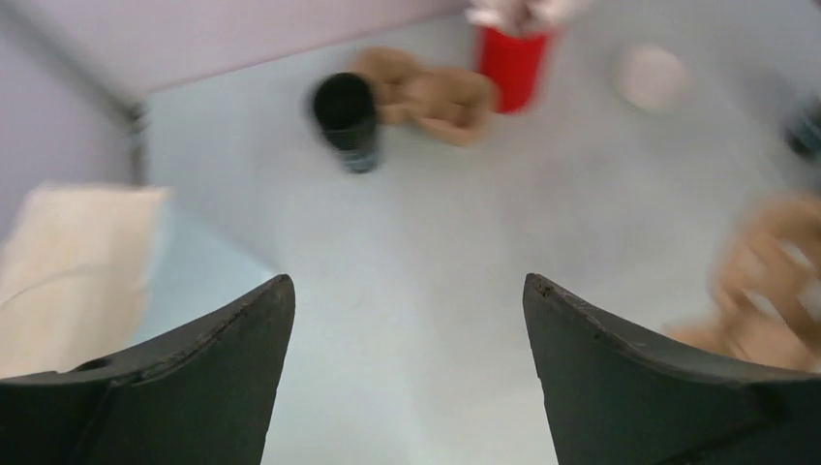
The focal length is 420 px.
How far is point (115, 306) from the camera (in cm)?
33.6
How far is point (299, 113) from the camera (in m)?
0.670
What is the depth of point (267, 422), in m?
0.122
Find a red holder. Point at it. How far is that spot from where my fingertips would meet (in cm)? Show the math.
Where the fingertips would meet: pixel (408, 283), depth ≈ 14.9 cm
Red holder: pixel (514, 57), depth ≈ 53.0 cm
Ahead = object depth - fingertip depth = 53.0 - 14.9 = 38.1 cm
Right of the fingertips ≈ 13.2 cm
Down from the fingertips ≈ -24.3 cm
Distance = sqrt(ahead^2 + right^2 + down^2) = sqrt(38.1^2 + 13.2^2 + (-24.3)^2) = 47.1 cm
